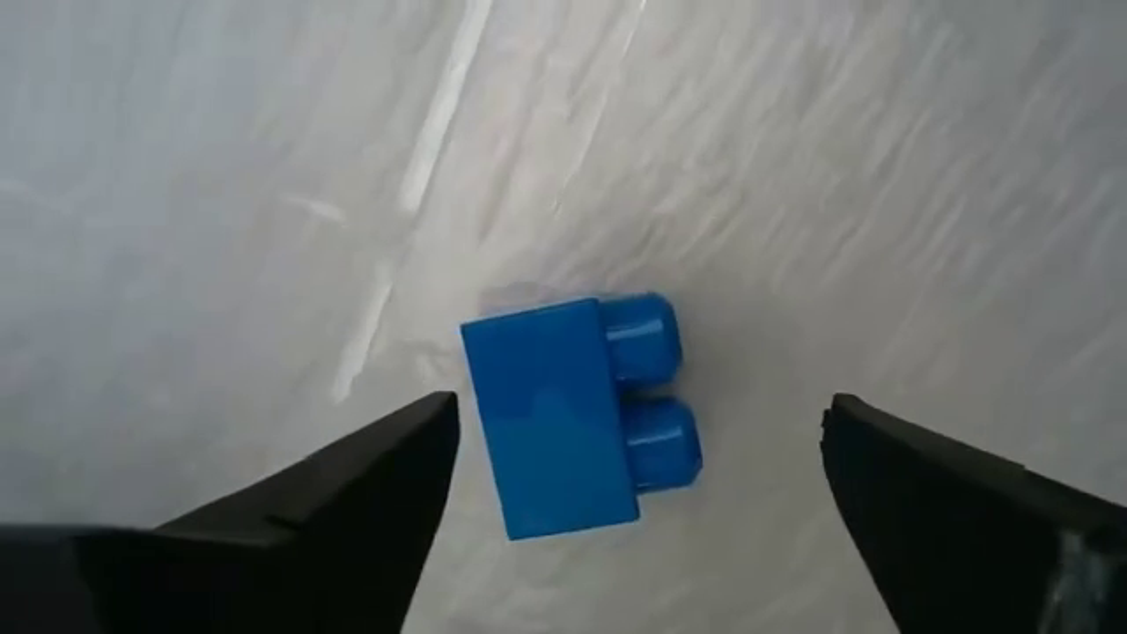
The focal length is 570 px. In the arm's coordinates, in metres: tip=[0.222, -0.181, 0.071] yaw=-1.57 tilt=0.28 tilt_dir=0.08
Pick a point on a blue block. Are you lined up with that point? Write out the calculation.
Blue block: at (592, 442)
Where the gripper would land: (610, 382)
Error right in the image ≈ -0.005 m
Error up in the image ≈ -0.017 m
Image right, in the arm's axes = (cos(yaw), sin(yaw)) = (cos(-1.57), sin(-1.57)) = (0.001, -1.000)
Image up, in the arm's axes = (-sin(yaw), cos(yaw)) = (1.000, 0.001)
Move = error right · image right + error up · image up = -0.005 · (0.001, -1.000) + (-0.017) · (1.000, 0.001) = (-0.017, 0.005) m
Target = tip + move = (0.222, -0.181) + (-0.017, 0.005) = (0.205, -0.176) m
Distance to move = √((-0.017)² + 0.005²) = 0.018 m
Lined up (within 0.02 m)? 0.018 < 0.02, so yes
